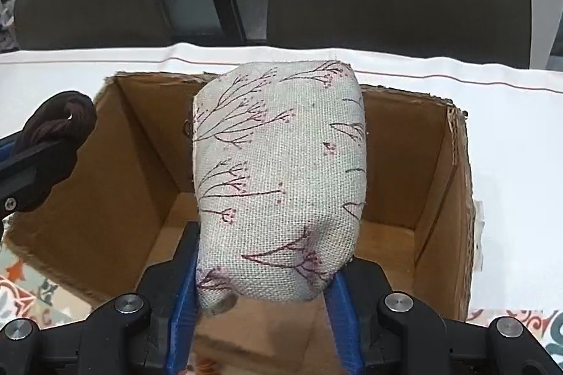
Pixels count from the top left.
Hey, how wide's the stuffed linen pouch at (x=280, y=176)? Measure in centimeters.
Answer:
Somewhere near 5.3 cm.
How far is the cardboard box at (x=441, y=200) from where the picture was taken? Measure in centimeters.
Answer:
That's 19.6 cm.
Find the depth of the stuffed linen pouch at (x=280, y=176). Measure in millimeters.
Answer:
The depth is 104 mm.
